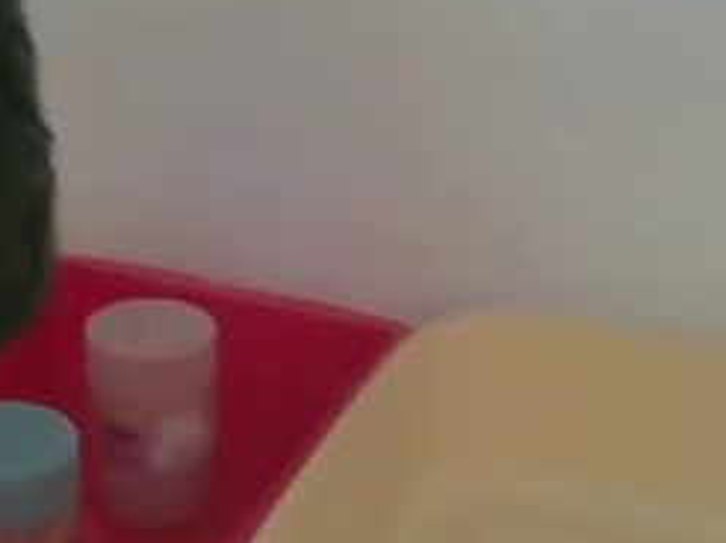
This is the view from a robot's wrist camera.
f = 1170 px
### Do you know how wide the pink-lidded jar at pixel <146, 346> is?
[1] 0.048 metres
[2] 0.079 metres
[1]

